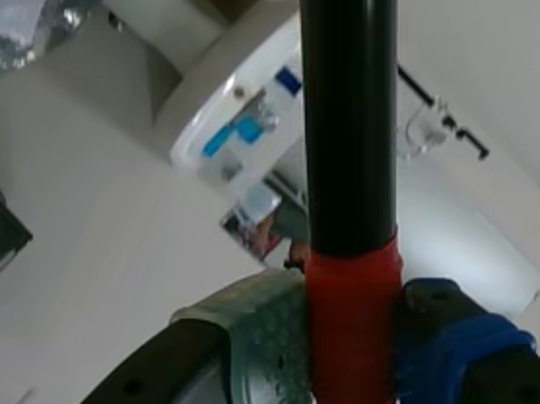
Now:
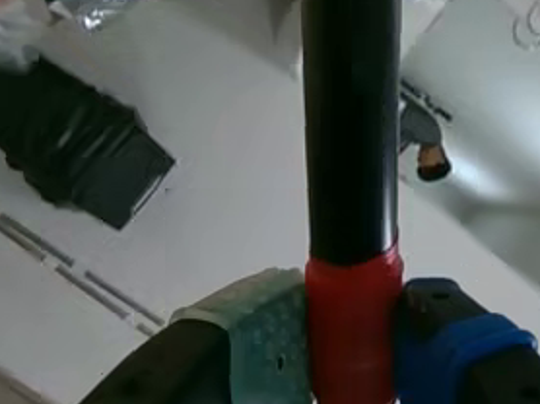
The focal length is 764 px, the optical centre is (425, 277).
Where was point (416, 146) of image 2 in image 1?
[288, 241]
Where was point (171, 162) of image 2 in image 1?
[28, 237]
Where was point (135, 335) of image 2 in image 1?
out of view
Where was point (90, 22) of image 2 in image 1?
out of view
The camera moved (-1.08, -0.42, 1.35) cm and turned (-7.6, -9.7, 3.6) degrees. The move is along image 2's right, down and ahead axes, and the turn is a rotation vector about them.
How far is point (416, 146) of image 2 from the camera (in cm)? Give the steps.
In image 1: (288, 241)
Lens distortion: small
Without the rotation = (288, 241) rotated by (7.6, 9.7, -3.6) degrees = (413, 144)
Parallax in x = 413 - 416 = -3 px, too small to triangulate
Depth ~ 235.9 cm
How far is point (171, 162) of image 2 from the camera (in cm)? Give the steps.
In image 1: (28, 237)
Lens distortion: small
Without the rotation = (28, 237) rotated by (7.6, 9.7, -3.6) degrees = (172, 160)
Parallax in y = 160 - 162 = -2 px, too small to triangulate
Depth ~ 212.6 cm
